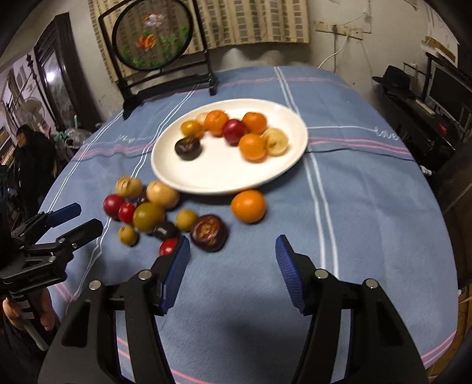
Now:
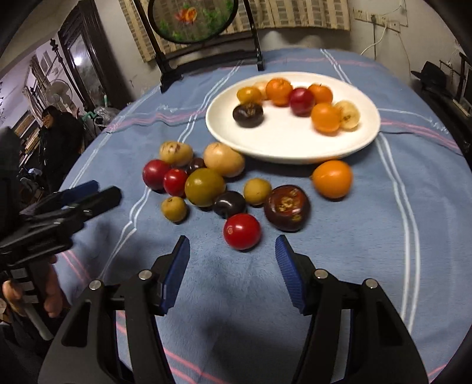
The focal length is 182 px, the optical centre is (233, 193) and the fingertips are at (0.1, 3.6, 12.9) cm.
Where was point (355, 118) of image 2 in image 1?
[281, 144]
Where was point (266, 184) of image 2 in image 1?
[193, 214]
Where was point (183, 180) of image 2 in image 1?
[132, 212]
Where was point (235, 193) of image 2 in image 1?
[168, 223]
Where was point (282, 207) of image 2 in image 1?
[201, 233]
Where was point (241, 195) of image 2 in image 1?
[173, 224]
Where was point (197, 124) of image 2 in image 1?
[149, 156]
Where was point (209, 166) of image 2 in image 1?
[150, 201]
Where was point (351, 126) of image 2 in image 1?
[279, 151]
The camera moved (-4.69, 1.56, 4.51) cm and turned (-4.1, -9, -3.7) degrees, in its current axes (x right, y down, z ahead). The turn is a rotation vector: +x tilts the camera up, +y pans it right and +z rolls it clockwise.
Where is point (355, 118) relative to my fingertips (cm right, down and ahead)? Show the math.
Same point in image 1: (281, 144)
Lens distortion: too large to triangulate
Depth by eye ≈ 18.0 cm
Right of the camera ≈ 15.5 cm
Down from the camera ≈ -9.6 cm
Offset = (right, down, depth) - fingertips = (15.5, -9.6, 18.0) - (0.1, 3.6, 12.9) = (15.4, -13.2, 5.1) cm
Between the fingers? no
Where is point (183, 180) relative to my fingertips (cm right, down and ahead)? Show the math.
Same point in image 1: (132, 212)
Lens distortion: too large to triangulate
Depth by eye ≈ 19.1 cm
Right of the camera ≈ -5.5 cm
Down from the camera ≈ -1.4 cm
Offset = (right, down, depth) - fingertips = (-5.5, -1.4, 19.1) - (0.1, 3.6, 12.9) = (-5.6, -5.0, 6.2) cm
Between the fingers? no
